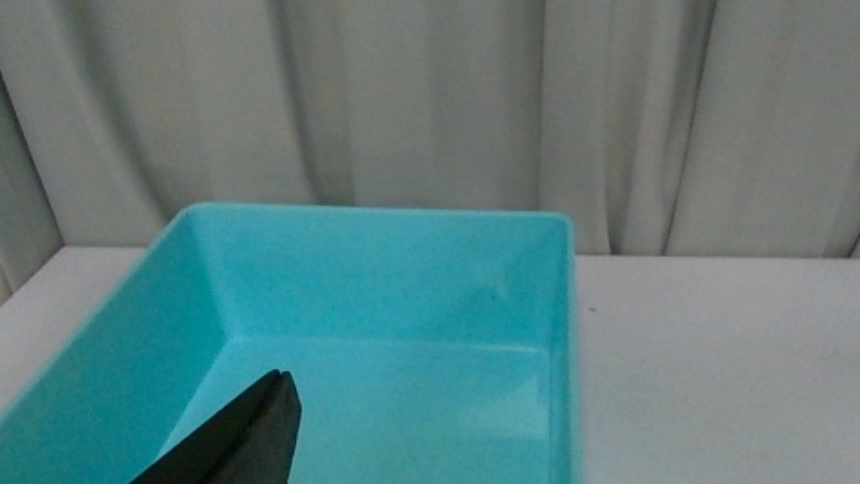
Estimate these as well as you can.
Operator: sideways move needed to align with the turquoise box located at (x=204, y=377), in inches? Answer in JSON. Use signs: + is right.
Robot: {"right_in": -8.2}
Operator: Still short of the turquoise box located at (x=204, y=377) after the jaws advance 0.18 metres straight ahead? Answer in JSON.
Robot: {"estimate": true}
